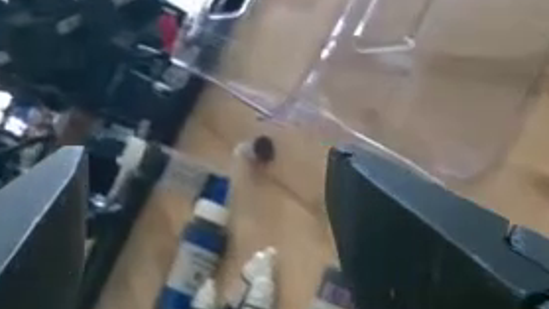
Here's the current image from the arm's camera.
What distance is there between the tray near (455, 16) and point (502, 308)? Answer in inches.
13.3 inches
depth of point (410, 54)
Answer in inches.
16.1 inches
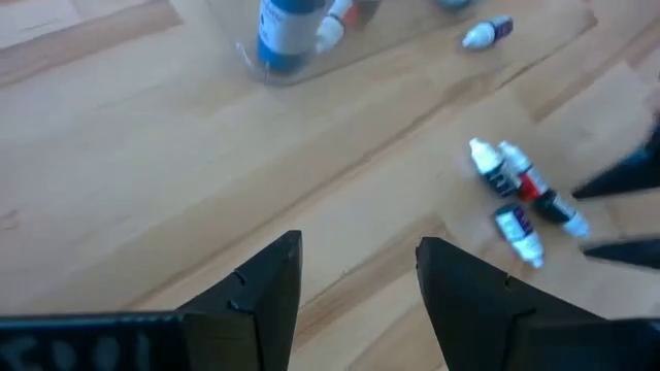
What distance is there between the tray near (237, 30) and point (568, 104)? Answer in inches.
12.9 inches
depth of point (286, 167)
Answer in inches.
9.8 inches
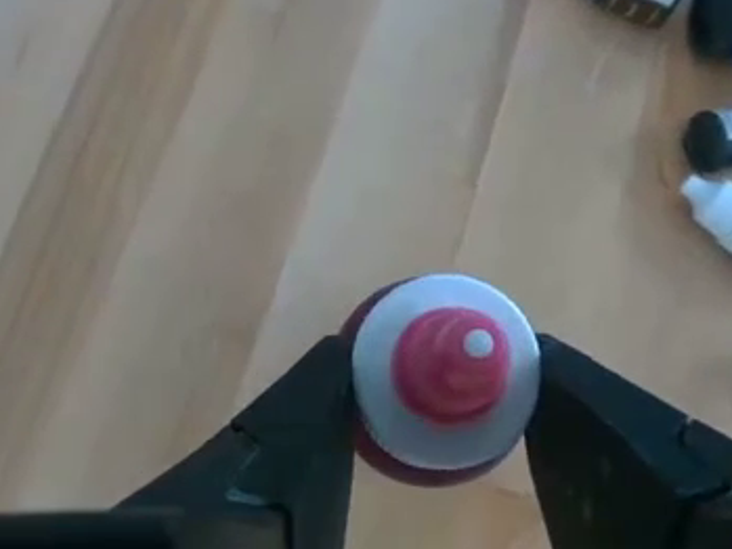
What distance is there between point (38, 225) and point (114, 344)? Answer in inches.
1.6 inches
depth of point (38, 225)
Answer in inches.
7.7 inches
